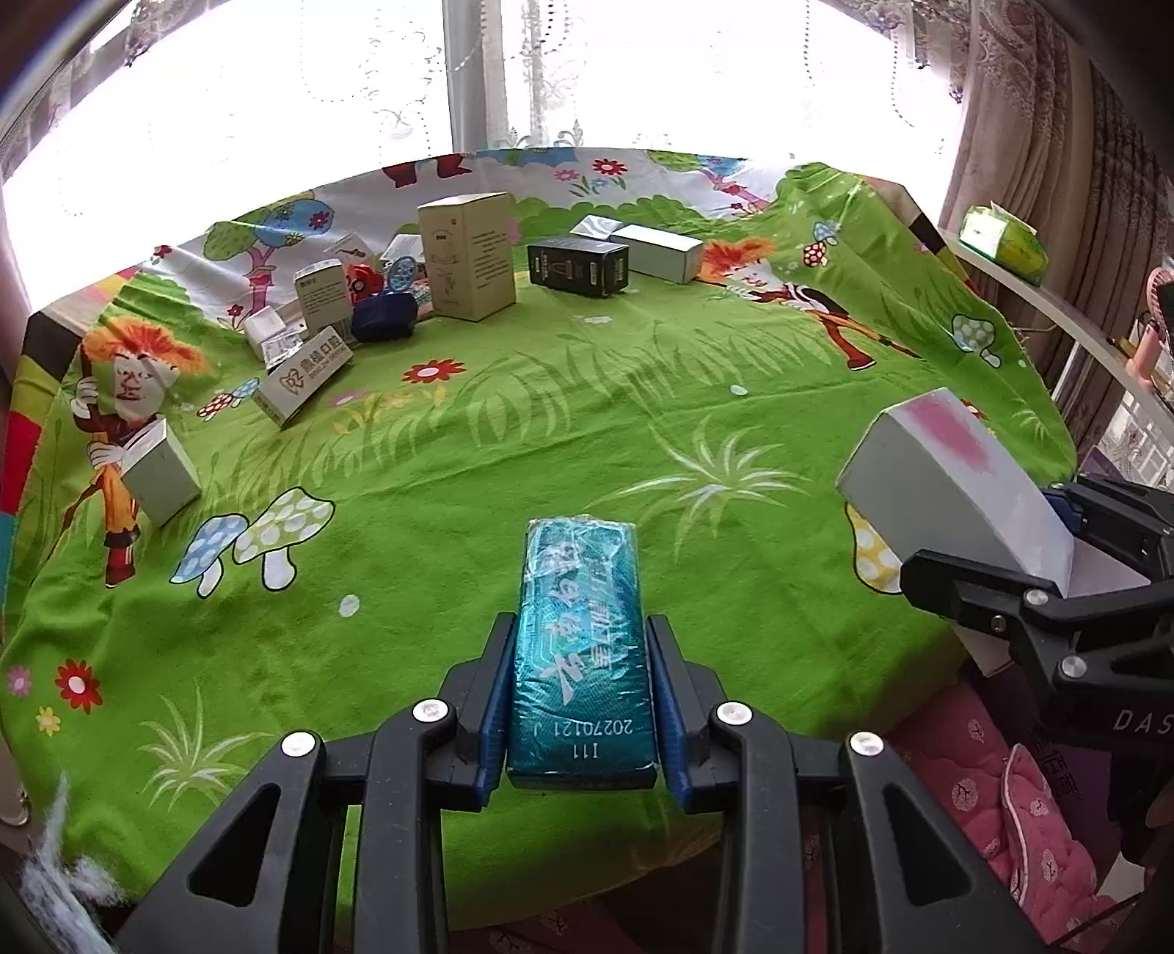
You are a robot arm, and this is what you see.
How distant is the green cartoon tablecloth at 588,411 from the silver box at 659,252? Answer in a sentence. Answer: The green cartoon tablecloth lies at a distance from the silver box at 659,252 of about 0.24 meters.
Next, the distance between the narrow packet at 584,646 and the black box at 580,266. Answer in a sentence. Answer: The segment joining the narrow packet and the black box at 580,266 has a length of 0.33 meters.
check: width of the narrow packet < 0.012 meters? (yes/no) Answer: no
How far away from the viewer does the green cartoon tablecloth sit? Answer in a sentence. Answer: The distance from the camera to the green cartoon tablecloth is 0.23 meters.
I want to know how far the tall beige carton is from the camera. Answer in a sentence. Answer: The tall beige carton is at a depth of 0.29 meters.
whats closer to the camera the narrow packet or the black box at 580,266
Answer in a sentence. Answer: Of the two, the narrow packet and the black box at 580,266, the one nearest the camera is the narrow packet.
